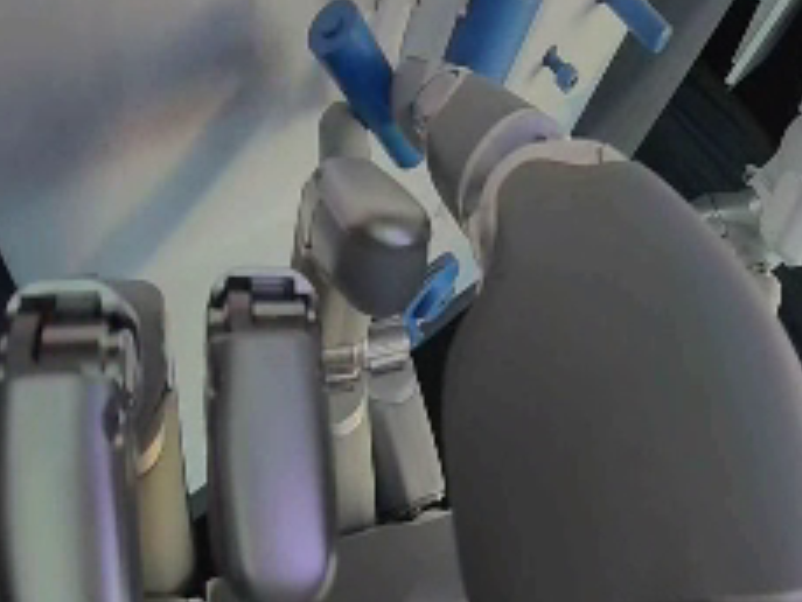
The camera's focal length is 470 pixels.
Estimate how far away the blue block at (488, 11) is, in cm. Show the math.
Real size ≈ 2.4 cm
Edge pixels: (465, 1), (529, 30)
Apparent size = √((529 − 465)² + (30 − 1)²) = 70 px
Distance = focal length × real size / apparent size = 470 × 2.4 / 70 = 16.1 cm
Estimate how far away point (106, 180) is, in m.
0.113
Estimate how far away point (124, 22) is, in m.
0.091
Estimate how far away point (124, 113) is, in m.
0.106
